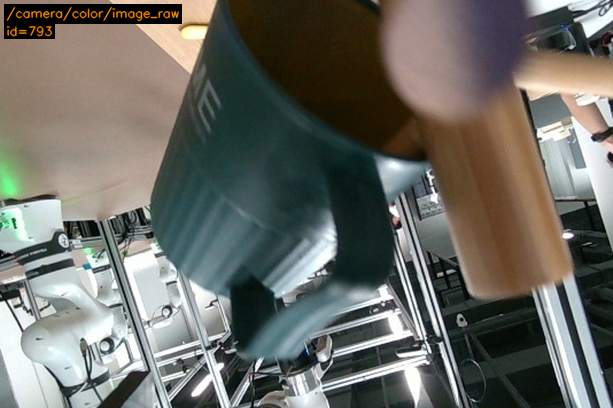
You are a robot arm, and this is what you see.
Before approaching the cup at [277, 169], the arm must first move 0 millimetres to the left and 82 millimetres up.
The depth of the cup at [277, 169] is 126 millimetres.
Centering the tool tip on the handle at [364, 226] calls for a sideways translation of 23 millimetres to the right.
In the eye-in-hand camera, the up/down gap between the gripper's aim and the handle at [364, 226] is 67 millimetres up.
